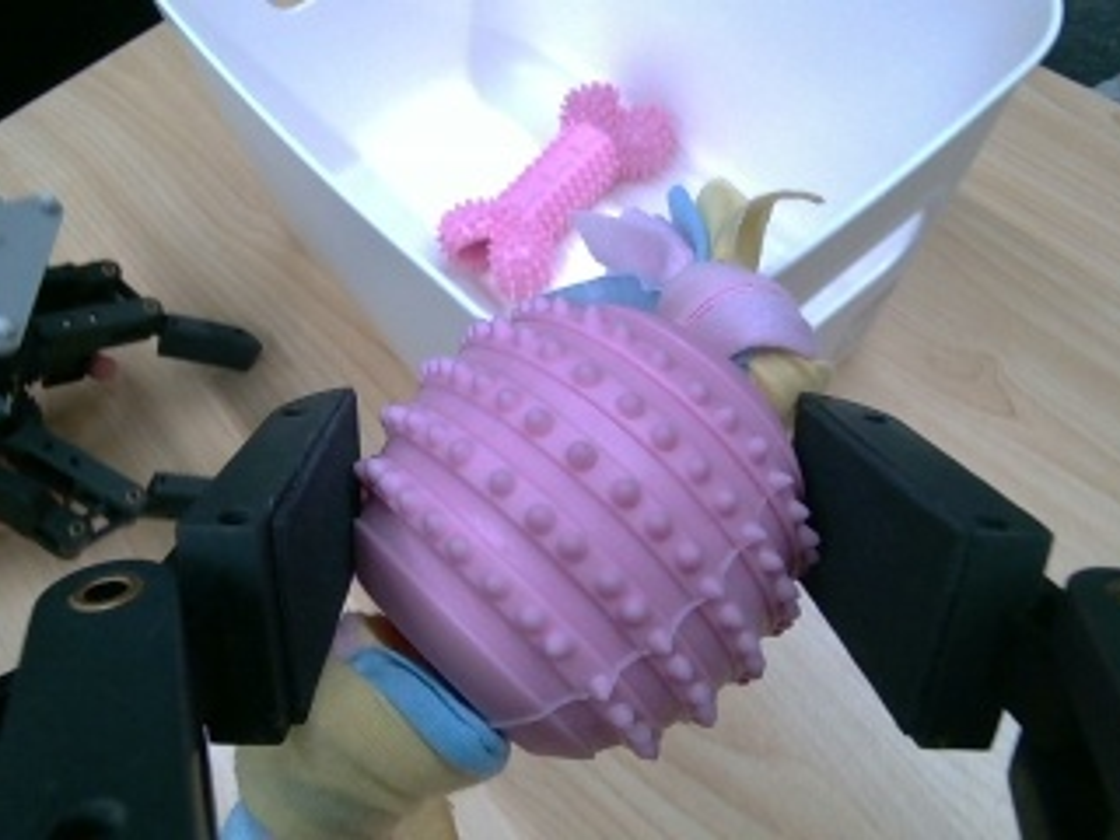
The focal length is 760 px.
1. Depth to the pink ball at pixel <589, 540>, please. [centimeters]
7.5
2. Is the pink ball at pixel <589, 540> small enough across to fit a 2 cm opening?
No.
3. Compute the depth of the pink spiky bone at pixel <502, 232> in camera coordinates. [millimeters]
317
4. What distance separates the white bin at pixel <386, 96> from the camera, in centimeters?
37.8
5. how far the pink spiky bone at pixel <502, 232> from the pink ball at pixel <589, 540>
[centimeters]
25.8
